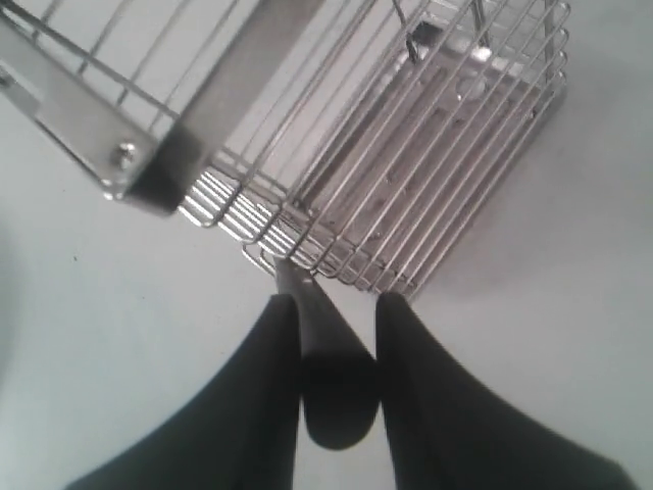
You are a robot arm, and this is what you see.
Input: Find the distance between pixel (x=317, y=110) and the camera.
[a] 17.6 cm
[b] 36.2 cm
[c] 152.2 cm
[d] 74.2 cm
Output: b
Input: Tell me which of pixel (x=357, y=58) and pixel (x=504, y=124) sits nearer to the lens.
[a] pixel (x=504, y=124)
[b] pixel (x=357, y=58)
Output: a
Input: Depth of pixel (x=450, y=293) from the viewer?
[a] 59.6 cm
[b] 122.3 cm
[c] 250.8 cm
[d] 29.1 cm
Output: d
